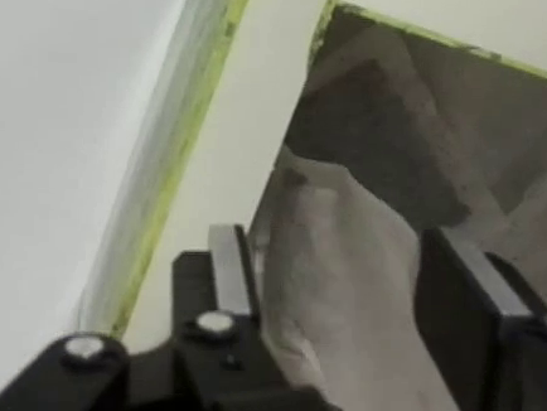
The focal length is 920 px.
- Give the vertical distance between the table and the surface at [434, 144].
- roughly 7.5 cm
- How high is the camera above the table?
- roughly 31.8 cm
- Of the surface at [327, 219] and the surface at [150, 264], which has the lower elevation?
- the surface at [327, 219]
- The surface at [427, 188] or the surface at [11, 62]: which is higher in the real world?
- the surface at [427, 188]
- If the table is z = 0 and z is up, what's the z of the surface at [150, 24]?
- roughly 0.0 cm
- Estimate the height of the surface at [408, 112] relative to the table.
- roughly 7.6 cm
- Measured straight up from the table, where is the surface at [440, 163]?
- roughly 7.5 cm
